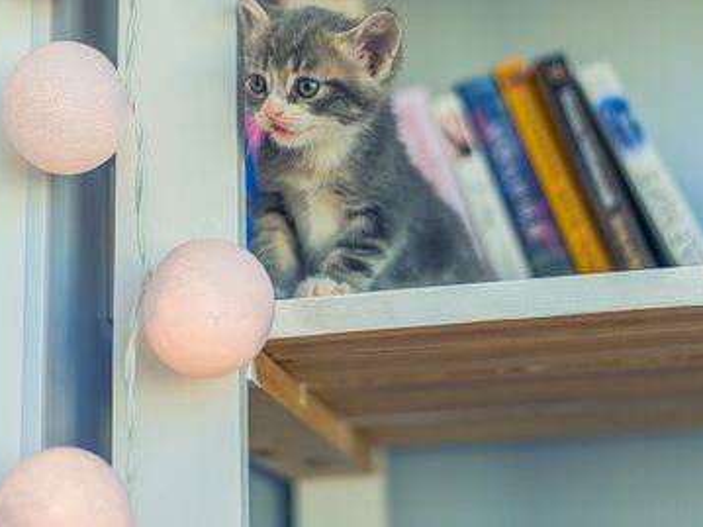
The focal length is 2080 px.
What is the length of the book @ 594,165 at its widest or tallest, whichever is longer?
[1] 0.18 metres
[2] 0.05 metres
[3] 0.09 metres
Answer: 1
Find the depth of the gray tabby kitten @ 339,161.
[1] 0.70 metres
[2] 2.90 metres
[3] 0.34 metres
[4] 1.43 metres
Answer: 4
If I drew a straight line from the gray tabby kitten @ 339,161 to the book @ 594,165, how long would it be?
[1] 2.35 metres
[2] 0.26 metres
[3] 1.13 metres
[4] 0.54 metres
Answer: 2
